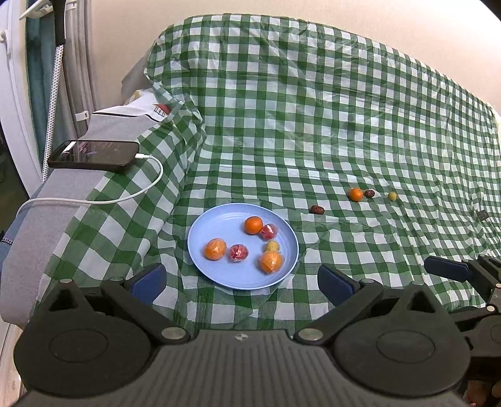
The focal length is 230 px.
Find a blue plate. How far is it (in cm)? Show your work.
Pixel: (213, 225)
Opposite edges: (187, 246), (297, 246)
Size in the image = 297 − 187 = 110 px
True size ≈ 19.7 cm
Distance from the camera = focal length × true size / size in the image = 230 × 19.7 / 110 = 41.2 cm
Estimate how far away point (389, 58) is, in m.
0.56
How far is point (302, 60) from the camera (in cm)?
58.4
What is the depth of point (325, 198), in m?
0.56
